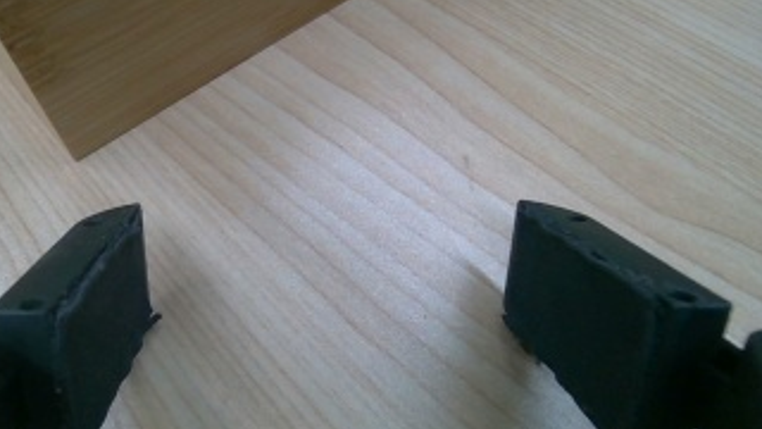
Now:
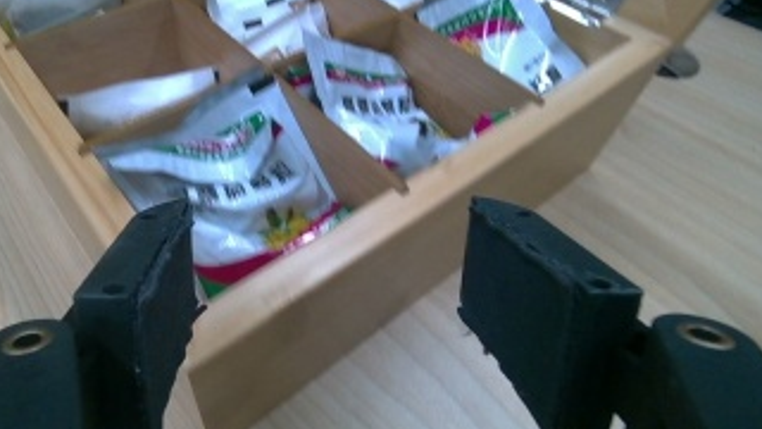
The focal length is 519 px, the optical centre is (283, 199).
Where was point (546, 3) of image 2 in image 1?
out of view
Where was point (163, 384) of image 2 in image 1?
on the gripper
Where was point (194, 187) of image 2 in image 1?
out of view
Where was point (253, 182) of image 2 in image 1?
out of view
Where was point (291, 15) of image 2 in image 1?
out of view
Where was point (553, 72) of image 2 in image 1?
out of view
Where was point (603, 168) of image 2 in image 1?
out of view
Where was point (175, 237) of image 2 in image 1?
on the gripper
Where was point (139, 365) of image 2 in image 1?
on the gripper
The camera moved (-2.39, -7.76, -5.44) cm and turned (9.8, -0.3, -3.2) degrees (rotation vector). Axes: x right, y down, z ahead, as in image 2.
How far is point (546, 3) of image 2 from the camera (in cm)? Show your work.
Match in image 1: out of view, so can't triangulate
Estimated depth ≈ 23.4 cm
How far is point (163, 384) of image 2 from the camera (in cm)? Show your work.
Match in image 1: it moves with the camera, so can't triangulate
Estimated depth ≈ 7.8 cm
